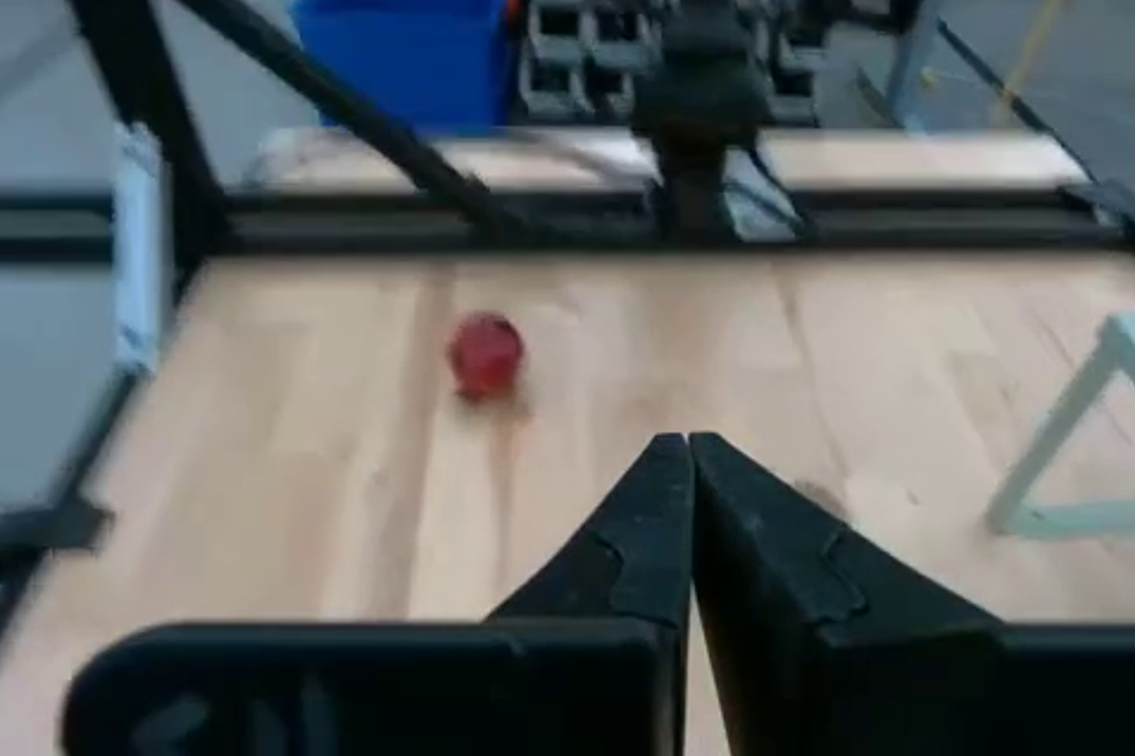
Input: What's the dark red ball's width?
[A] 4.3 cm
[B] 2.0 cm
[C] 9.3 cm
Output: [A] 4.3 cm
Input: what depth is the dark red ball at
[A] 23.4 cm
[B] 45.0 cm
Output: [B] 45.0 cm
